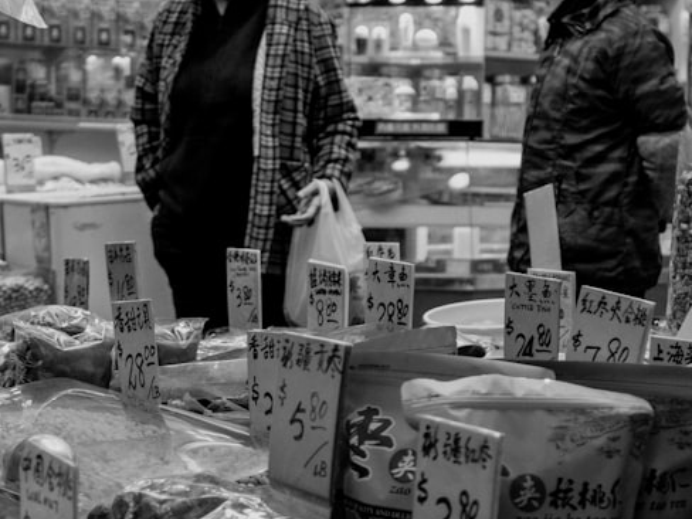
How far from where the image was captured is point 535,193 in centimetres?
210

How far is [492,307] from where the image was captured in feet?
8.74

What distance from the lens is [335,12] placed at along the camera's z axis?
19.8 feet

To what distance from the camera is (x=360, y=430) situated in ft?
3.92

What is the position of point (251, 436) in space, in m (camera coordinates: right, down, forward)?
(-0.11, 0.20, 1.53)

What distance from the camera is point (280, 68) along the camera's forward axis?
310cm

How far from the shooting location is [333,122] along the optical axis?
3216mm

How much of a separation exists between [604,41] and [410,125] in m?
1.55

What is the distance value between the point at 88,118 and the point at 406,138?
155 centimetres

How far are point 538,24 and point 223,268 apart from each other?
382cm

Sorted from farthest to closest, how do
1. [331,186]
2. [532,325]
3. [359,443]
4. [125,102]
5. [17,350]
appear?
[125,102] → [331,186] → [17,350] → [532,325] → [359,443]

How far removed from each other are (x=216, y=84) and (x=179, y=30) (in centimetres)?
17

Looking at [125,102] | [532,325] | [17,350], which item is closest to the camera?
[532,325]

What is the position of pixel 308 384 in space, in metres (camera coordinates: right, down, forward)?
(-0.03, 0.12, 1.23)

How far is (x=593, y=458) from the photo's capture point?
1037 millimetres

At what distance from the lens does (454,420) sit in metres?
1.02

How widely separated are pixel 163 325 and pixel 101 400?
17.0 inches

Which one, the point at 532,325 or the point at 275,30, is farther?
the point at 275,30

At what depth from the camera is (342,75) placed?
10.5 ft

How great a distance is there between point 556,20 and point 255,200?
82 cm

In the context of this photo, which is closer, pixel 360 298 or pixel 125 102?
pixel 360 298

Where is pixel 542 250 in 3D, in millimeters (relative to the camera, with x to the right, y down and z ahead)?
(300, -13, 2099)

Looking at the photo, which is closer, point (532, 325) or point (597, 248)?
point (532, 325)
